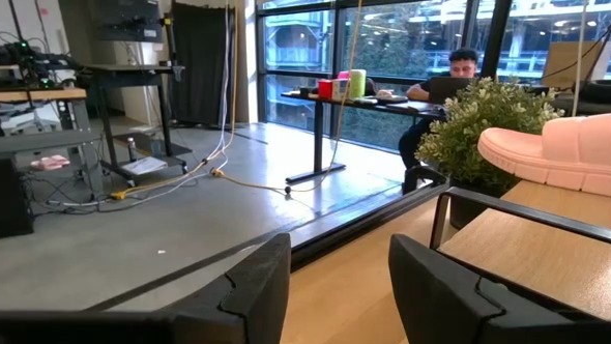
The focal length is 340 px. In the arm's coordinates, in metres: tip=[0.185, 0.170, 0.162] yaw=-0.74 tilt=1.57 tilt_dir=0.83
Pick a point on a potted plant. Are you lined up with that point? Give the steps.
Potted plant: at (493, 104)
Spot straight below the gripper: below the image
Gap right in the image ≈ 0.225 m
Gap up in the image ≈ 0.351 m
Image right, in the arm's axes = (cos(yaw), sin(yaw)) = (cos(-0.74), sin(-0.74)) = (0.738, -0.674)
Image up, in the arm's axes = (-sin(yaw), cos(yaw)) = (0.674, 0.738)
Move = gap right × image right + gap up × image up = 0.225 × (0.738, -0.674) + 0.351 × (0.674, 0.738) = (0.403, 0.107) m
Goal = tip + move = (0.185, 0.170) + (0.403, 0.107) = (0.588, 0.277) m
Length of the move = √(0.403² + 0.107²) = 0.417 m
Lined up (within 0.02 m)? 0.417 ≥ 0.02, so no
